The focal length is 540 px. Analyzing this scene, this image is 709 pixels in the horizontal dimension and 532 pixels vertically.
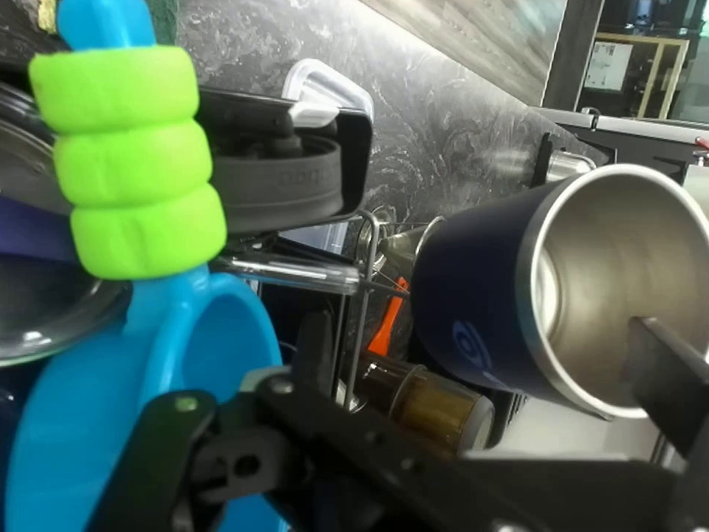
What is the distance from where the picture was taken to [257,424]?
0.372 feet

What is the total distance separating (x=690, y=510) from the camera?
7.1 cm

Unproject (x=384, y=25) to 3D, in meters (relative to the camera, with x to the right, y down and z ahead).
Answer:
(0.034, -0.270, 0.610)

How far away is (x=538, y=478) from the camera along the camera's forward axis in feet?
0.293

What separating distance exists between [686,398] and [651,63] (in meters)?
5.363

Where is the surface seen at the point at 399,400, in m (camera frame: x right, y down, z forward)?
(0.053, 0.161, 0.643)

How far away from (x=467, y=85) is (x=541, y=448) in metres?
0.629

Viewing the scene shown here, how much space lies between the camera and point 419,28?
243.9cm

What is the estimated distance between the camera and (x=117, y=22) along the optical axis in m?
0.129

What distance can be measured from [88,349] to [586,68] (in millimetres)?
5419

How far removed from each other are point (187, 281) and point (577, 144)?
164.6 centimetres

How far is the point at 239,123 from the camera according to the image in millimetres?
184

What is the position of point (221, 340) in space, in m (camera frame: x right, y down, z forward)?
(-0.052, 0.029, 0.216)

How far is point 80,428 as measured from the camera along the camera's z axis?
136mm

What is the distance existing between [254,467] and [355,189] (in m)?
0.232

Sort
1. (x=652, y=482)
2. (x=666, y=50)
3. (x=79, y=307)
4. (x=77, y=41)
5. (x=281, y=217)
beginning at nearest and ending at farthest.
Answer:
1. (x=652, y=482)
2. (x=77, y=41)
3. (x=79, y=307)
4. (x=281, y=217)
5. (x=666, y=50)

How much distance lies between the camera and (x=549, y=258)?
0.859 feet

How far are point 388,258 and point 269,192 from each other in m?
0.558

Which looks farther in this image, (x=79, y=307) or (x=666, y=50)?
(x=666, y=50)

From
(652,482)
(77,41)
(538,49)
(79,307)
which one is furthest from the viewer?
(538,49)

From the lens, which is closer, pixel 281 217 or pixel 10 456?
pixel 10 456

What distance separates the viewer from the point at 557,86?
4634 mm
